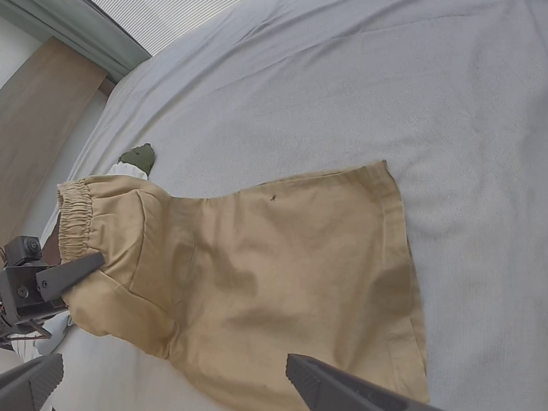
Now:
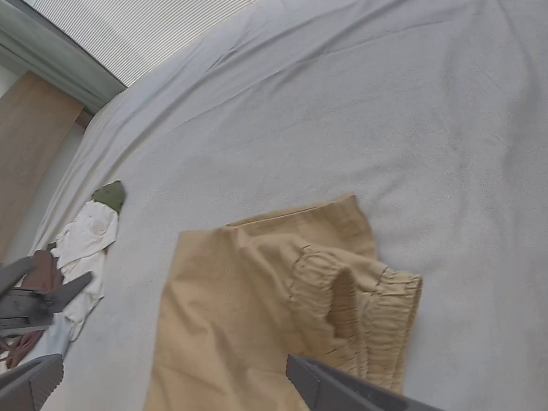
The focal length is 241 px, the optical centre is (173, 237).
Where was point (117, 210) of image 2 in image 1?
[147, 171]
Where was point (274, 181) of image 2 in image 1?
[308, 146]
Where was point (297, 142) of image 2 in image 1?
[332, 112]
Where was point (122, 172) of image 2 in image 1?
[151, 136]
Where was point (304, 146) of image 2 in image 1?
[338, 115]
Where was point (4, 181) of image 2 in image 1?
[27, 145]
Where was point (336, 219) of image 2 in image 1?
[368, 181]
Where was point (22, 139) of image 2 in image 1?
[45, 104]
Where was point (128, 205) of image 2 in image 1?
[158, 167]
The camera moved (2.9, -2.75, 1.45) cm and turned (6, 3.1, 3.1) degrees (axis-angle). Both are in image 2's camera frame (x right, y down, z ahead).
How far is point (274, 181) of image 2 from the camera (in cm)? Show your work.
Match in image 1: (308, 146)
Lens distortion: too large to triangulate
Depth by eye ≈ 28.2 cm
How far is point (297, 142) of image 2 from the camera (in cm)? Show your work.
Match in image 1: (332, 112)
Lens distortion: too large to triangulate
Depth by eye ≈ 28.0 cm
